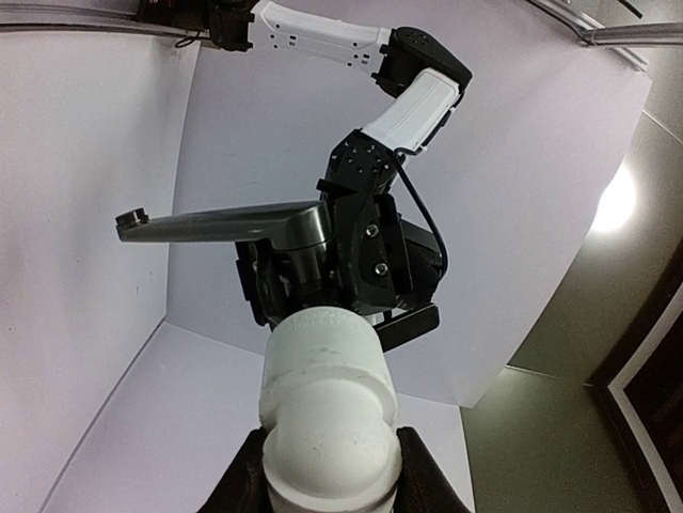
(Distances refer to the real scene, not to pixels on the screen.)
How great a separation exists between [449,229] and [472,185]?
0.110 metres

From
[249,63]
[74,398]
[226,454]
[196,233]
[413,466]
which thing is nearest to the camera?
[413,466]

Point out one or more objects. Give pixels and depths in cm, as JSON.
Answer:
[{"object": "faucet", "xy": [229, 224], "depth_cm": 16.7}, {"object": "white pipe fitting", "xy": [326, 410], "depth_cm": 7.5}]

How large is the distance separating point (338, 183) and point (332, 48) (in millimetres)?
252

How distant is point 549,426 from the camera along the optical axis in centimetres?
113.6

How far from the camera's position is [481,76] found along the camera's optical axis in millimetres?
629

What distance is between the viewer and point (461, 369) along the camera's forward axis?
3.184 feet

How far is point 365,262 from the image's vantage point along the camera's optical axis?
19.1 centimetres

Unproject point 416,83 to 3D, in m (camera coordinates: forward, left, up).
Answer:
(0.406, -0.101, 0.210)

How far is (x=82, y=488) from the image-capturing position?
1.657ft

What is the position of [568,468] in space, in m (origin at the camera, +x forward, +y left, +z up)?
(0.969, -0.829, -0.746)

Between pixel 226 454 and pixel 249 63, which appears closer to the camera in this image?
pixel 249 63

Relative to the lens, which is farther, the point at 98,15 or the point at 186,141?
the point at 186,141

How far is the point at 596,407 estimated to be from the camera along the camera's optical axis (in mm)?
1298

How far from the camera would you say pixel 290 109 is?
693 millimetres

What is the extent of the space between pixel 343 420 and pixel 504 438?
126.3 centimetres

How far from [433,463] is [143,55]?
0.613 m

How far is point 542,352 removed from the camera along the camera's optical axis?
53.05 inches
